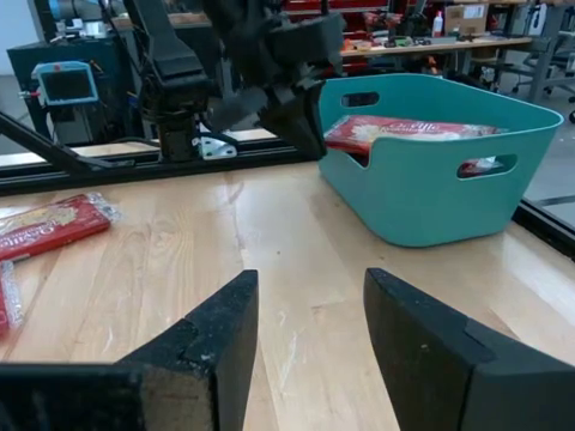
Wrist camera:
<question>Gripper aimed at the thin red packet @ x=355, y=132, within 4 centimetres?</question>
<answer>no</answer>
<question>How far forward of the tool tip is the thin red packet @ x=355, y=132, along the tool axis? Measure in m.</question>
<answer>Around 0.359 metres to go.</answer>
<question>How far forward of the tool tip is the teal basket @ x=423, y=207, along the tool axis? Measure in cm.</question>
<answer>23.9 centimetres from the fingertips.</answer>
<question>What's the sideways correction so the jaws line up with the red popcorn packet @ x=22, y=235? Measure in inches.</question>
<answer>Should be 11.0 inches left.</answer>
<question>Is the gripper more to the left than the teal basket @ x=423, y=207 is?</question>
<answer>yes</answer>
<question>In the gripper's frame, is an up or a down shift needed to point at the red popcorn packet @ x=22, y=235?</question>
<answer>Move the gripper down.</answer>
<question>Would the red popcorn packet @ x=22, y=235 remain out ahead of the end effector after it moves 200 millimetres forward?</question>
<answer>yes</answer>
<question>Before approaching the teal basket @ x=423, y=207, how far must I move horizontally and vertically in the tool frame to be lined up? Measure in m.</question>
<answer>Move 0.127 metres right and 0.060 metres down.</answer>
